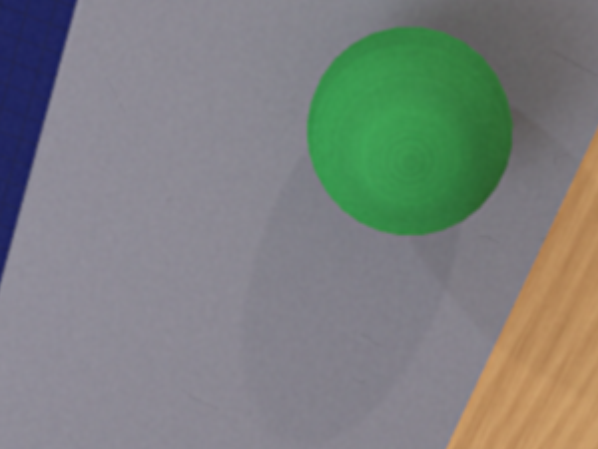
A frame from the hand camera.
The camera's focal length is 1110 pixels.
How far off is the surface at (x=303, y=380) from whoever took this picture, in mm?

about 368 mm

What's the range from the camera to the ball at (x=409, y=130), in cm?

about 28.0 cm

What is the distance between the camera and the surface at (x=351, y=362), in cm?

about 36.5 cm

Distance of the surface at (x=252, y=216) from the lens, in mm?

about 351 mm

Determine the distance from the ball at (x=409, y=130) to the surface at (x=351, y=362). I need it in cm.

about 11.0 cm

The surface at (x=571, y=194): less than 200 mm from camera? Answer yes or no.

no

